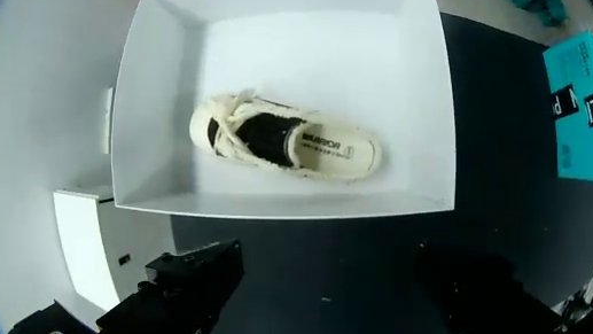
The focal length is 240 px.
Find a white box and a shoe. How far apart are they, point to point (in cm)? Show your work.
White box: at (333, 32), depth ≈ 34.1 cm
Shoe: at (250, 130), depth ≈ 27.8 cm
Difference in the image plane ≈ 19.1 cm
Depth difference = 34.1 - 27.8 = 6.3 cm
Straight-line distance = √(difference in the image plane² + depth difference²) = √(19.1² + 6.3²) = 20.1 cm
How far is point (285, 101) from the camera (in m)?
0.342
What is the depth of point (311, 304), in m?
0.345
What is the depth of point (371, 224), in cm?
34.5
